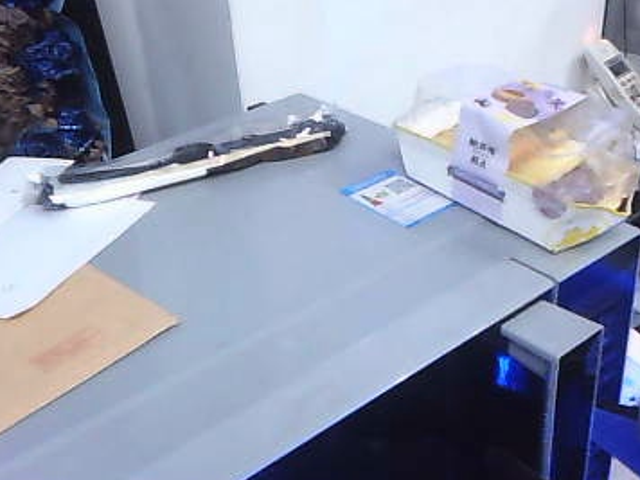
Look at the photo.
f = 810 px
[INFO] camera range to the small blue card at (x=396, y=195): 51.8 centimetres
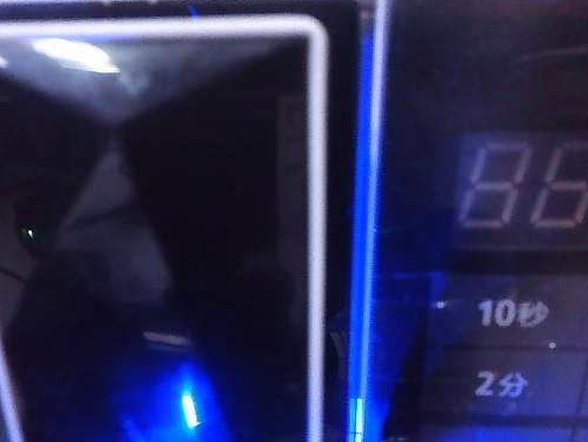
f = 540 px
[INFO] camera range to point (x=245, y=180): 6.1 centimetres
